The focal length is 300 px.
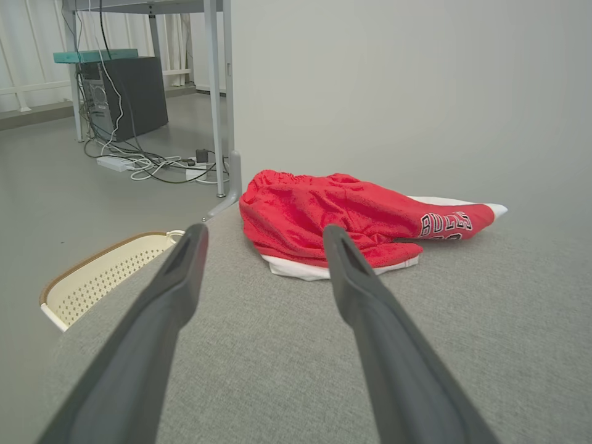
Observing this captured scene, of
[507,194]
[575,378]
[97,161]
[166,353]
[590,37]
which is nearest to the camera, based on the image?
[166,353]

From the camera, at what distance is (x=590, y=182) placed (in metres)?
0.618

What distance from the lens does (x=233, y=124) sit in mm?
959

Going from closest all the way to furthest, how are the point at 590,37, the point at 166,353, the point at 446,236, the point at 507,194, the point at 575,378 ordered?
the point at 166,353
the point at 575,378
the point at 446,236
the point at 590,37
the point at 507,194

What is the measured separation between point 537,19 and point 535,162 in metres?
0.272

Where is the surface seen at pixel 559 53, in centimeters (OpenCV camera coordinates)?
(48.5, -30.9, 55.4)

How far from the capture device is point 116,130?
167.1 centimetres

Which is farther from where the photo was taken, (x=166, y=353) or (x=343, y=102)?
(x=343, y=102)

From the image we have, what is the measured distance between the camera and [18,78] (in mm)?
2057

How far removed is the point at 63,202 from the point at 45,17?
1974 mm

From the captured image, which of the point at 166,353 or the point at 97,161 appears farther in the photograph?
the point at 97,161

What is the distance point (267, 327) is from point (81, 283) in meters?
0.641

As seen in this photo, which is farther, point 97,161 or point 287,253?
point 97,161

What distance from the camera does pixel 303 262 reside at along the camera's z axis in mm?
294

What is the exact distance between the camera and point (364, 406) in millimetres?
200

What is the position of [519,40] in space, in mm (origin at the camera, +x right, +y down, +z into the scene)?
(423, -344, 570)

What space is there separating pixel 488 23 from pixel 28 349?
1182mm

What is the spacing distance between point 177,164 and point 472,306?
4.581 ft

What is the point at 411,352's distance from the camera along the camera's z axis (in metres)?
0.064

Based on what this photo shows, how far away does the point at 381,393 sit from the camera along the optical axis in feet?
0.209

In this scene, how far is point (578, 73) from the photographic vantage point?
0.553 metres

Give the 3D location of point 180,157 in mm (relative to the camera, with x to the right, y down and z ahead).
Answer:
(-612, -343, 1558)

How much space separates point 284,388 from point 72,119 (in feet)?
9.215
